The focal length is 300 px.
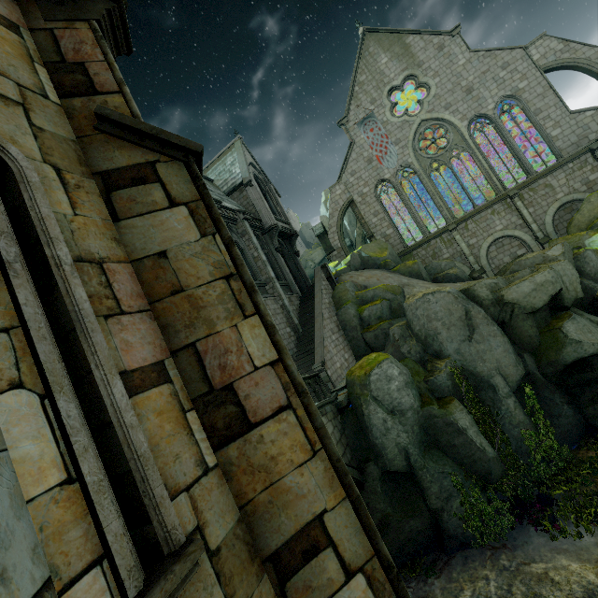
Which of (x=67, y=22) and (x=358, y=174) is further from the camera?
(x=358, y=174)

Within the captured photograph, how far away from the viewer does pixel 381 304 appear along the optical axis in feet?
62.1

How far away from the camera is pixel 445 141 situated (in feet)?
133

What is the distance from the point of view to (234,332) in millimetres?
2771

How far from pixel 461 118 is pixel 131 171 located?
3081 centimetres

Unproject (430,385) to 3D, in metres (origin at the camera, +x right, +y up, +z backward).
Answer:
(5.41, -3.56, -12.32)

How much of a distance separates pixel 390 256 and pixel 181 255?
24.7 m

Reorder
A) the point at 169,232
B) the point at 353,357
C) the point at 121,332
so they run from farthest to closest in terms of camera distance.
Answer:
the point at 353,357
the point at 169,232
the point at 121,332

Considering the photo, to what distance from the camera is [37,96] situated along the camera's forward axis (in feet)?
8.94

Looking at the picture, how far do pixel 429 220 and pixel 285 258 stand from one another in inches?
1980

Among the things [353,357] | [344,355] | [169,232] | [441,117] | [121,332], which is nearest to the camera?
[121,332]

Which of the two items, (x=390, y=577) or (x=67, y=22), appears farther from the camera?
(x=67, y=22)

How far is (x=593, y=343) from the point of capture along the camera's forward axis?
11430 mm

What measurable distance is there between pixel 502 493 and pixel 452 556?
2772 mm

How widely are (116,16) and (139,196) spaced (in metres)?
2.51

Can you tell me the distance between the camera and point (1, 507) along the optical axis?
976mm

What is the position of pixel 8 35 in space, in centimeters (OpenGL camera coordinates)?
(-271, 247, -279)

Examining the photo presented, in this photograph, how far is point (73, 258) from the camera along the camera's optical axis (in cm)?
225

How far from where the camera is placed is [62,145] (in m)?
2.68

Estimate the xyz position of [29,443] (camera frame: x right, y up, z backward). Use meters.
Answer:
(-1.40, -0.75, -1.55)

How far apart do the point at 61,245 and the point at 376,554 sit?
352cm

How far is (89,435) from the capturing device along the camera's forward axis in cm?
176

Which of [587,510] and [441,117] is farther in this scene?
[441,117]
